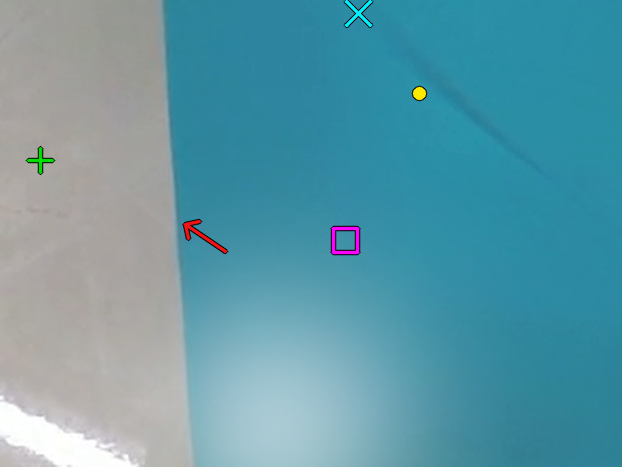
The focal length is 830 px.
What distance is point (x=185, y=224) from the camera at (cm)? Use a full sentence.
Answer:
In camera coordinates, point (x=185, y=224) has a depth of 9.7 cm.
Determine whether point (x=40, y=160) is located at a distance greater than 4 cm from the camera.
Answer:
Yep.
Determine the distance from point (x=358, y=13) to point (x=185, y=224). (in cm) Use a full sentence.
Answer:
Going straight from point (x=358, y=13) to point (x=185, y=224) covers 3.0 cm.
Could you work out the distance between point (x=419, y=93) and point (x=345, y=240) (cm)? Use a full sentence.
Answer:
A straight line from point (x=419, y=93) to point (x=345, y=240) would be 1.8 cm long.
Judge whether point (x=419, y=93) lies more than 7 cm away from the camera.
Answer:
Yep.
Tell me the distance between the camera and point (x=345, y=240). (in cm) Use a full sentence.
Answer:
From the viewpoint of this photo, point (x=345, y=240) is 9.6 cm away.
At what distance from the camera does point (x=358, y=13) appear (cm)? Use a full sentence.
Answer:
The picture puts point (x=358, y=13) at a depth of 9.5 cm.
